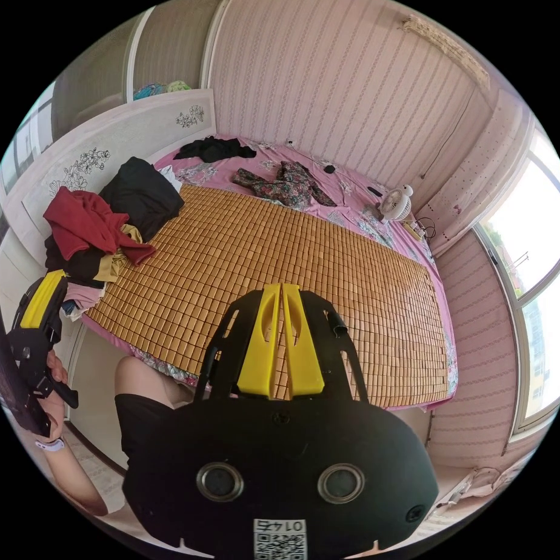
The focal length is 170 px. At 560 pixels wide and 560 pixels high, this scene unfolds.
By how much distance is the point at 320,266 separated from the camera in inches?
26.62

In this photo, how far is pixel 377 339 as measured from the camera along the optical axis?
55.2cm

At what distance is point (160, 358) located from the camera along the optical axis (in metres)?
0.383

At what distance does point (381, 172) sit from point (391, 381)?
1884 millimetres

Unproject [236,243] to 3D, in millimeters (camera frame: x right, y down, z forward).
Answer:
(-171, -143, 644)

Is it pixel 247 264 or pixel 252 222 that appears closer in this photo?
pixel 247 264

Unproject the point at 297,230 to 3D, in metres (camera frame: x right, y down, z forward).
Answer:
(0.082, -0.230, 0.762)

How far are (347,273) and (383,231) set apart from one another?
552 millimetres

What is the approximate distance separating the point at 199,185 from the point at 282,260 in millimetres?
668

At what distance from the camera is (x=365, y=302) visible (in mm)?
629

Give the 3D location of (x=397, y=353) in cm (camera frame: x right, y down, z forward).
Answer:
(46.5, 28.7, 53.8)

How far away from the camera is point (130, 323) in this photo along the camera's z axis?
40.3 cm

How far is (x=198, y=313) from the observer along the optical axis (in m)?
0.477

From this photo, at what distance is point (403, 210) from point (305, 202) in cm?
64.9

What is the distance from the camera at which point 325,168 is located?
1.246 meters

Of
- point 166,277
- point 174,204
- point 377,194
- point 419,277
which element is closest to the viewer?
point 166,277

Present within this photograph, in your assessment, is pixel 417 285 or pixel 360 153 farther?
pixel 360 153

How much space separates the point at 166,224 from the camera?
2.046 ft

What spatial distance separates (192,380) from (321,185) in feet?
4.164

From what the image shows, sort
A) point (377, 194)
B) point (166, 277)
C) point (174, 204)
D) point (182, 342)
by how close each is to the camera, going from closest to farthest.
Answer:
1. point (182, 342)
2. point (166, 277)
3. point (174, 204)
4. point (377, 194)

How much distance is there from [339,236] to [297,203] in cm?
28.0

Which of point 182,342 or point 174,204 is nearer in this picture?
point 182,342

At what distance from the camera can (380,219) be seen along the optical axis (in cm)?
101.4
